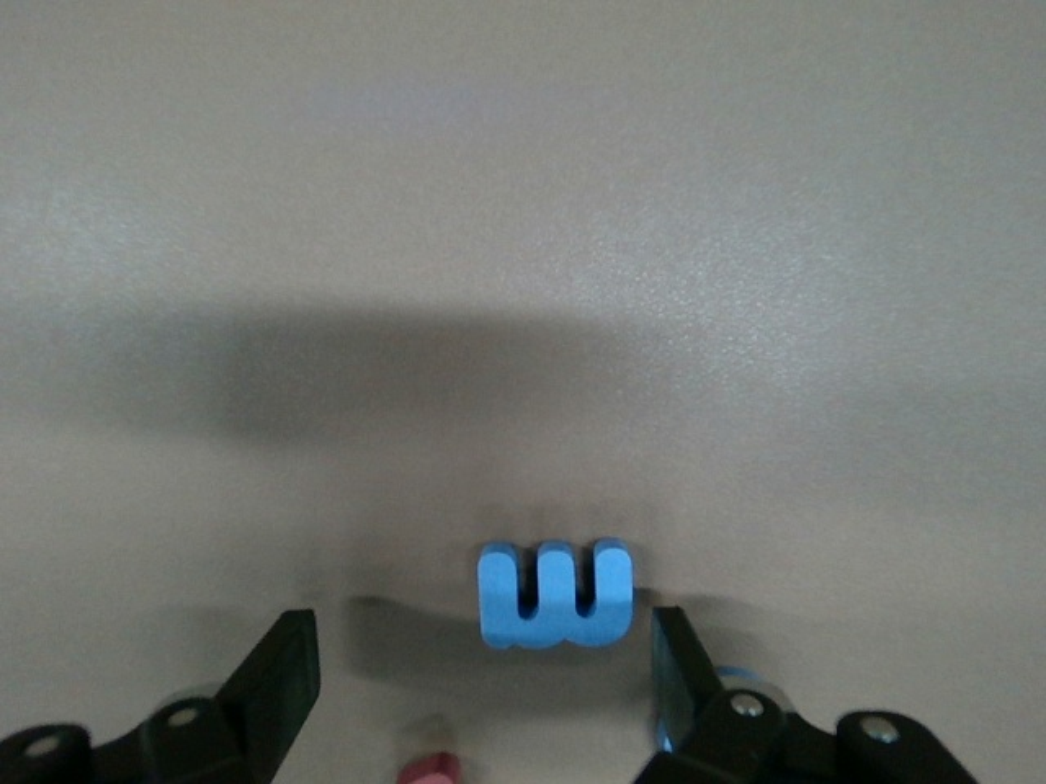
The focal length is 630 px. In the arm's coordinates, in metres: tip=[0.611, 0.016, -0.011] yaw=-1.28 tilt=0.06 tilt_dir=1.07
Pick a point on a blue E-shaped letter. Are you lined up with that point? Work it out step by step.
Blue E-shaped letter: pixel (558, 595)
Going straight down, the gripper lands at: (484, 624)
Offset right in the image: about 0.019 m
Offset up in the image: about 0.013 m
Image right, in the arm's axes = (cos(yaw), sin(yaw)) = (cos(-1.28), sin(-1.28)) = (0.287, -0.958)
Image up, in the arm's axes = (-sin(yaw), cos(yaw)) = (0.958, 0.287)
Move = offset right * image right + offset up * image up = 0.019 * (0.287, -0.958) + 0.013 * (0.958, 0.287) = (0.018, -0.014) m
Target = tip + move = (0.611, 0.016) + (0.018, -0.014) = (0.629, 0.002) m
Length of the move = sqrt(0.018^2 + (-0.014)^2) = 0.023 m
Lined up (within 0.02 m)? 0.023 >= 0.02, so no
